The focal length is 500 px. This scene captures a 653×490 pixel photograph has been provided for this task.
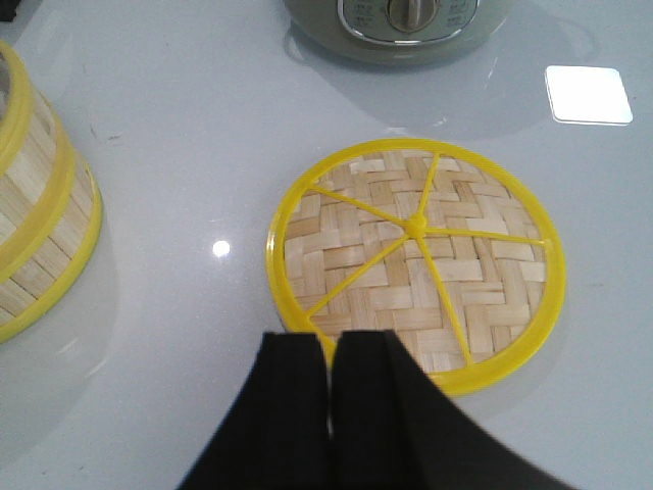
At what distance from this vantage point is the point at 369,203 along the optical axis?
39.0cm

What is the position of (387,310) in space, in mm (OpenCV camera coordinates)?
(44, 53, 345)

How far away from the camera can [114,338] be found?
1.206ft

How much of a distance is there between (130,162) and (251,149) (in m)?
0.110

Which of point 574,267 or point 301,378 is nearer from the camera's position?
point 301,378

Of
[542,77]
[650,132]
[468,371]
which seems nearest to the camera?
[468,371]

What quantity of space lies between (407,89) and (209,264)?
0.267m

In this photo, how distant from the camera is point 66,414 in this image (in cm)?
33.9

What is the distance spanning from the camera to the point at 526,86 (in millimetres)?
508

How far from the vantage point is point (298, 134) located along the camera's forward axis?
0.476 metres

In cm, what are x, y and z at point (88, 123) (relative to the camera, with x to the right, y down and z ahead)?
(-22.5, -10.6, 48.6)

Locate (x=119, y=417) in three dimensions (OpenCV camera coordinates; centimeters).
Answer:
(-13.5, 12.2, 33.8)

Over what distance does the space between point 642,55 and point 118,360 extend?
58.0 centimetres

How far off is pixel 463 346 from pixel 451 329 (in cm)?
1.3

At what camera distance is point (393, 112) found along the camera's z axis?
0.490m

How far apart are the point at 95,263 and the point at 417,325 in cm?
25.5

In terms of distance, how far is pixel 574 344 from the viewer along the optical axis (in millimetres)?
362

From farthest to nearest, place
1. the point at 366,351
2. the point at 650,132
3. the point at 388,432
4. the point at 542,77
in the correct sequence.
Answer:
1. the point at 542,77
2. the point at 650,132
3. the point at 366,351
4. the point at 388,432

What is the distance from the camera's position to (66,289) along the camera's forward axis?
15.13 inches

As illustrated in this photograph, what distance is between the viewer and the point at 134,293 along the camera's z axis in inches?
15.24

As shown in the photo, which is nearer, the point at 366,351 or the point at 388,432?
the point at 388,432

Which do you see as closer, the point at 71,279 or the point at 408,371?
the point at 408,371

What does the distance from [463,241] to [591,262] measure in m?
0.114
